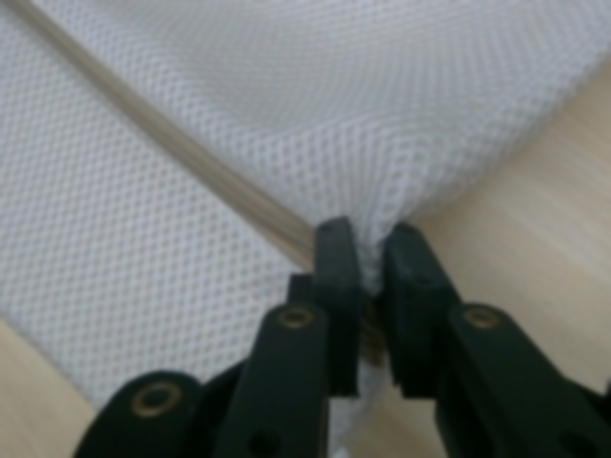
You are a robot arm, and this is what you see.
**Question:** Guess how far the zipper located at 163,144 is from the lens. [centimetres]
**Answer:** 16.9 cm

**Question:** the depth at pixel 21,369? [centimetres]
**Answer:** 16.3 cm

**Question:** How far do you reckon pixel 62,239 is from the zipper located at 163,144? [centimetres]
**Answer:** 5.5 cm

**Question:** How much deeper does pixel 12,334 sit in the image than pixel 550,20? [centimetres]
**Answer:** 2.3 cm

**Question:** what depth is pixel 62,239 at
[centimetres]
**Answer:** 16.9 cm

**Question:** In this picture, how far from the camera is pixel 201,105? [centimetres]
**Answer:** 14.6 cm

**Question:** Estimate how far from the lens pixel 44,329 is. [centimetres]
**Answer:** 15.4 cm

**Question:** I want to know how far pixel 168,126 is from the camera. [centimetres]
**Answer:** 16.5 cm

